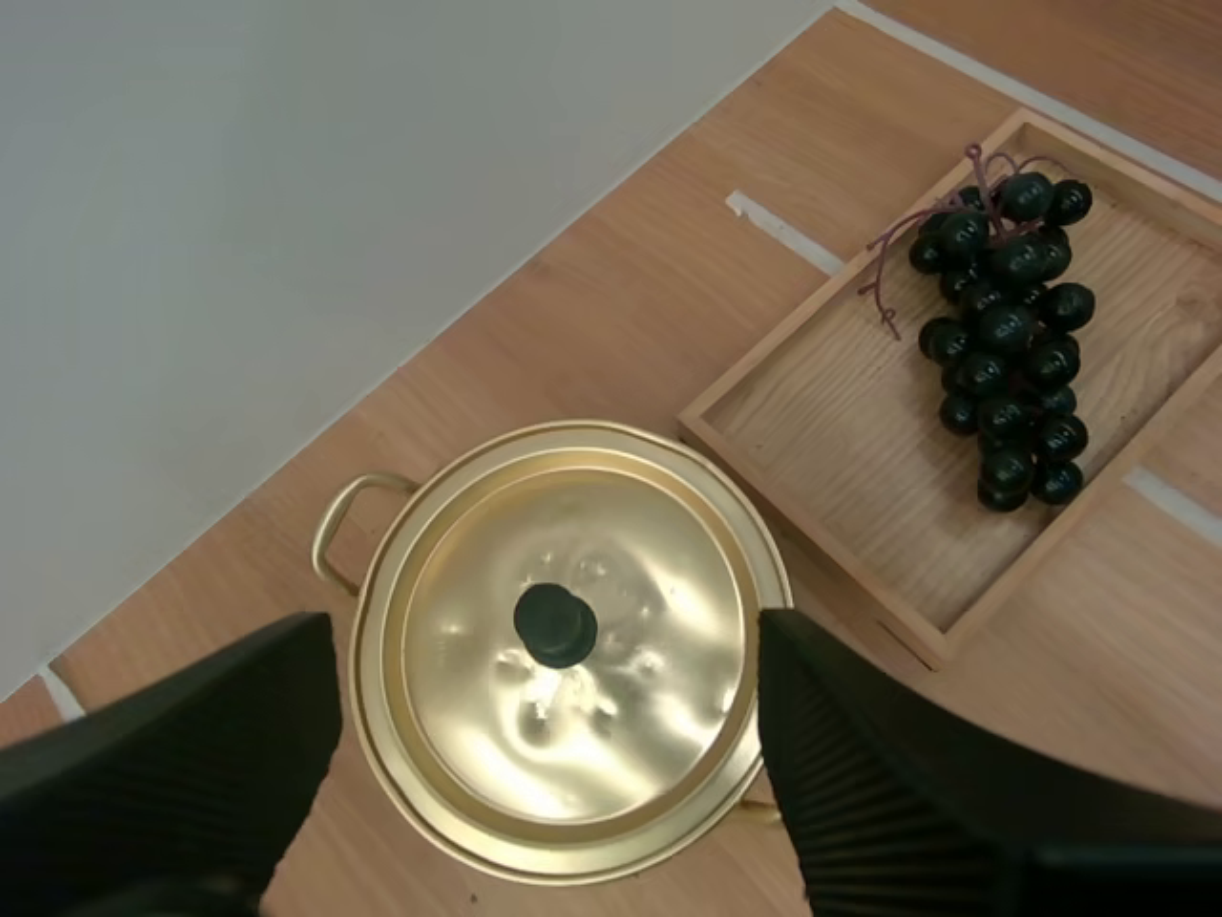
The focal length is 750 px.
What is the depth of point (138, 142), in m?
0.252
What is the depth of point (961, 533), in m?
0.333
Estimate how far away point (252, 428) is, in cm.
37.9
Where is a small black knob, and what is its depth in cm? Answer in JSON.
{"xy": [554, 621], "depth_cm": 25.3}
